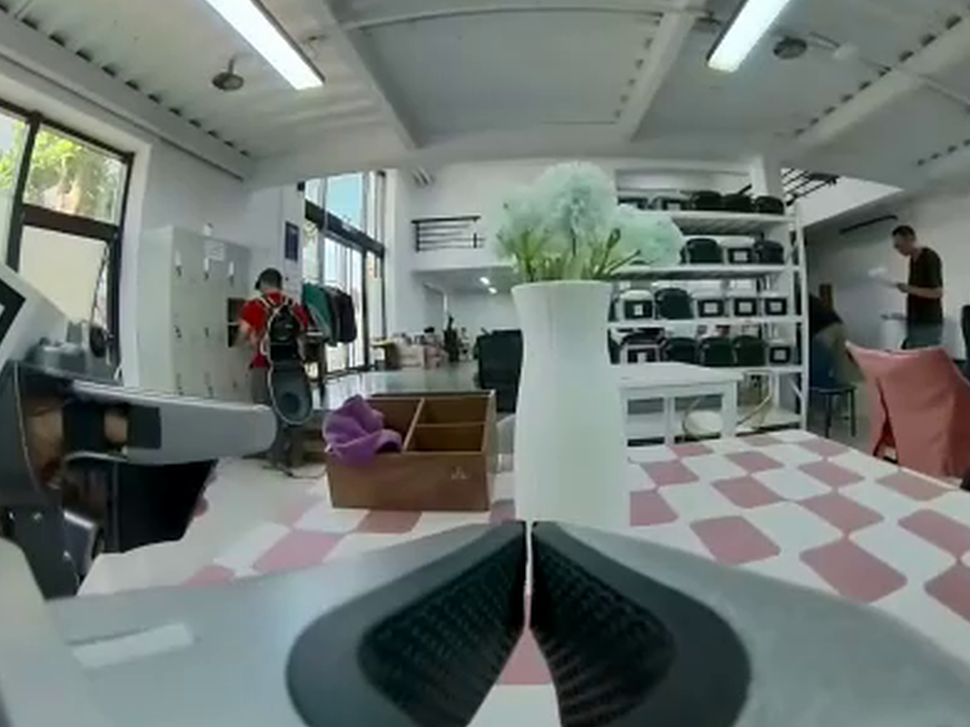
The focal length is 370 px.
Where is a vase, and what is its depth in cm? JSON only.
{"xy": [571, 450], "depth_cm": 25.5}
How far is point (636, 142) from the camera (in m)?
3.198
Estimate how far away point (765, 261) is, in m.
2.820
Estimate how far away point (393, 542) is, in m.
0.334
